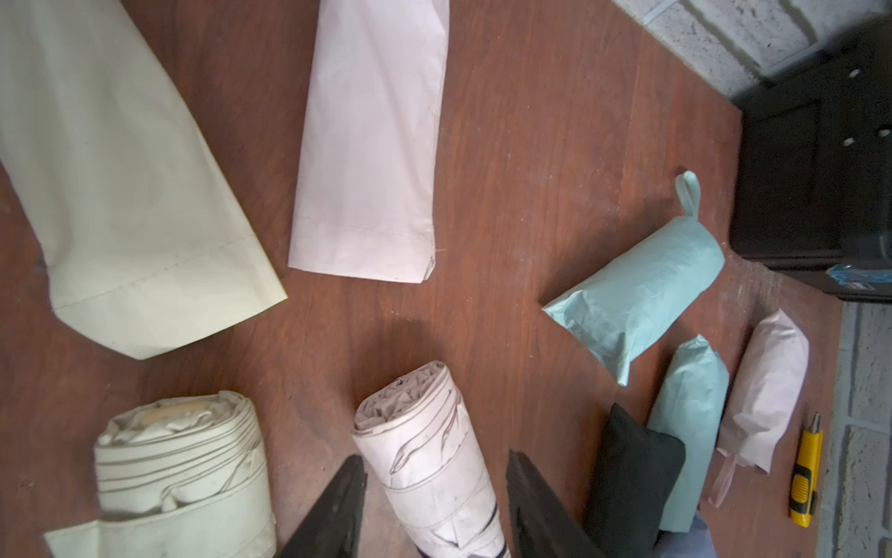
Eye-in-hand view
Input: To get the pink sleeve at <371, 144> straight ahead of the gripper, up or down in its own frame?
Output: up
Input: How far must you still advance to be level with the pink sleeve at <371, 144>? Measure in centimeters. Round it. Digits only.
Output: 13
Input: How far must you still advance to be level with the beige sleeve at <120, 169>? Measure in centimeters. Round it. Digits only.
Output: 7
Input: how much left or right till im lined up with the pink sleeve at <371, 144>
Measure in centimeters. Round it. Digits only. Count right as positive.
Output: -4
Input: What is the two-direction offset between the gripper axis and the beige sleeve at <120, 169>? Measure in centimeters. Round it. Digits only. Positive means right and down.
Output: (-13, -7)
